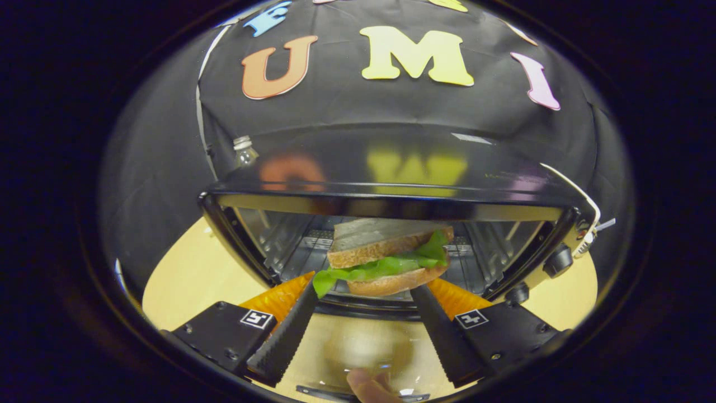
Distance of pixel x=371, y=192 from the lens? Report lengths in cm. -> approx. 8.6 cm
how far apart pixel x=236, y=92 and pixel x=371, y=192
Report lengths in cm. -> approx. 76.9 cm
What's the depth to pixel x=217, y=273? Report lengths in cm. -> approx. 23.8 cm
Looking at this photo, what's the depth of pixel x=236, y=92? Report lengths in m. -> approx. 0.430 m
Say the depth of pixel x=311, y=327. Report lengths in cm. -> approx. 16.3 cm
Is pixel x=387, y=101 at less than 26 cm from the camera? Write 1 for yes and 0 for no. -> 0
